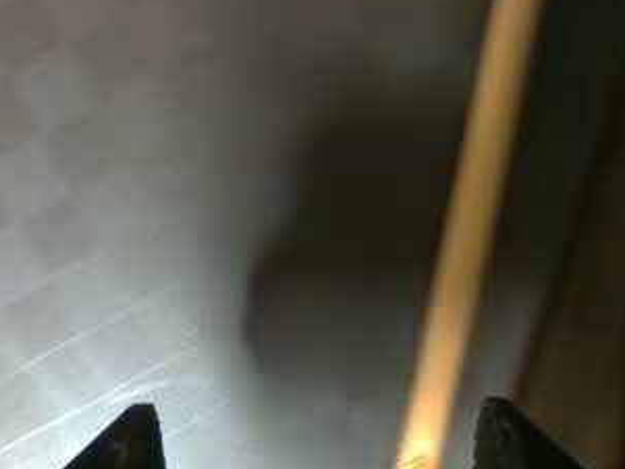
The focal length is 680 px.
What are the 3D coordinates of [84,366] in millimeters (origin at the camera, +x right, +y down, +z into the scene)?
(-44, 25, 131)

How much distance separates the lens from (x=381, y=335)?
132 millimetres

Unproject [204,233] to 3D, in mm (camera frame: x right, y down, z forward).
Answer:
(-20, 0, 129)

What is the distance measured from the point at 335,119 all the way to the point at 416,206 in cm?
2.3

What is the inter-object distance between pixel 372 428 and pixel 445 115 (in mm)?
63

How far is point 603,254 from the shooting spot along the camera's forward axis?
0.13 metres

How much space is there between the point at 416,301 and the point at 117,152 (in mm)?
64

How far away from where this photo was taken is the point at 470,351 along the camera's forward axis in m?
0.13

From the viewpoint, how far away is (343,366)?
0.434 feet

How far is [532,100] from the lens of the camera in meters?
0.13

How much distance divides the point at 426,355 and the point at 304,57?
0.06 m

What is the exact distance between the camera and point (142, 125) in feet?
0.42

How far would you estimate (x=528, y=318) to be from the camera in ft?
0.43

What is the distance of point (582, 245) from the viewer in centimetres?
13.0

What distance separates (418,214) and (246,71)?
4.3cm

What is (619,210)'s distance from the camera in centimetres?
12.9

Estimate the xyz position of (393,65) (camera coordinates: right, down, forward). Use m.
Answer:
(0.015, -0.032, 0.127)

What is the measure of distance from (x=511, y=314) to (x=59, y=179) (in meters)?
0.09
